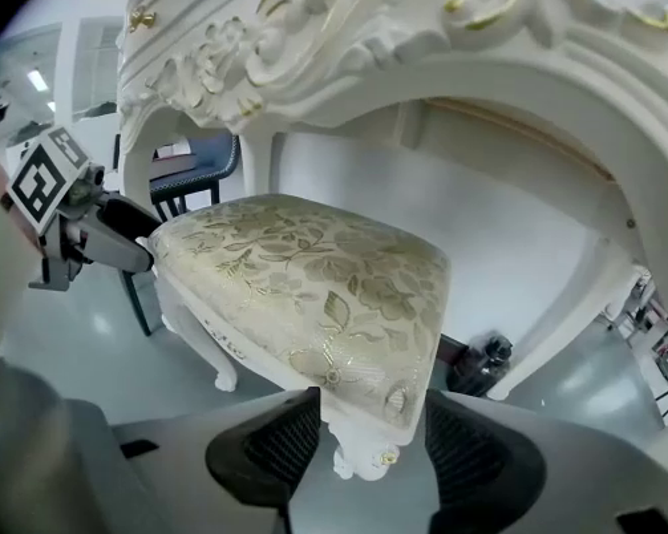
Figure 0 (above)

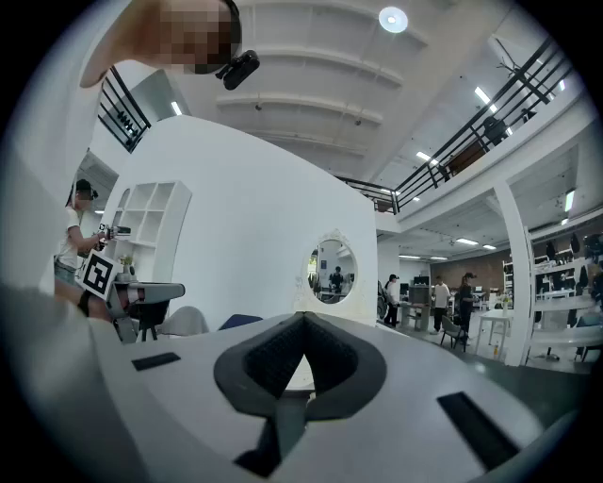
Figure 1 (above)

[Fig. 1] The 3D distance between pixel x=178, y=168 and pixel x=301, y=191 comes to 1567 mm.
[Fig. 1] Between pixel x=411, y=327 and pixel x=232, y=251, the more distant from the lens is pixel x=411, y=327.
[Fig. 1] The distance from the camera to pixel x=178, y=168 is 1302 mm.
